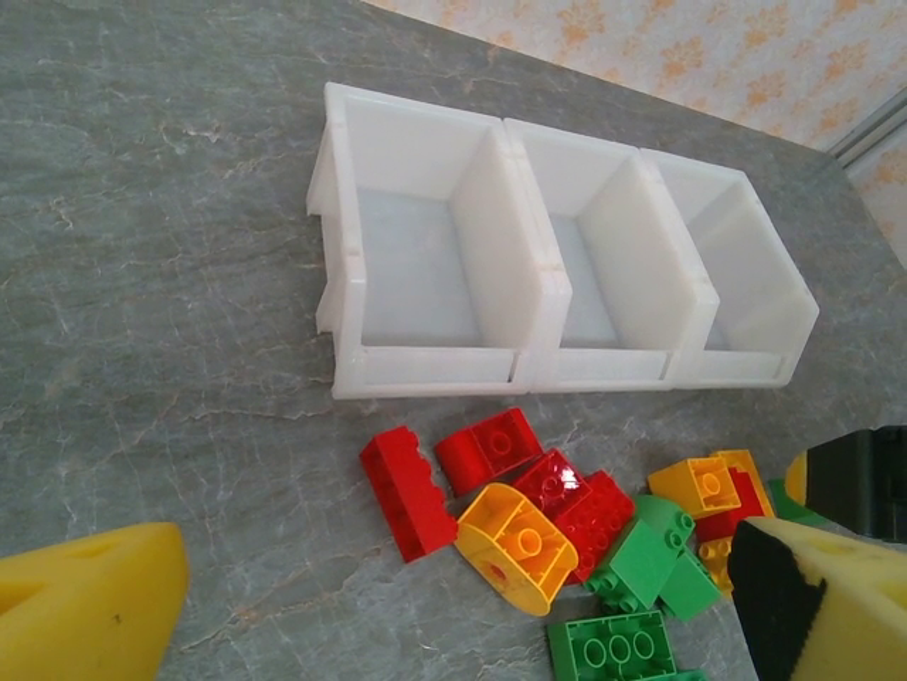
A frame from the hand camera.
Query: If this photo were printed on clear film and viewed from the back, would the green brick located at (621, 646) be on the right or left of the red lego located at (411, 500)?
Options: left | right
Result: left
Query: Suppose the picture is shown in a mirror. Does the green brick located at (621, 646) then appear on the right?
Options: yes | no
Result: no
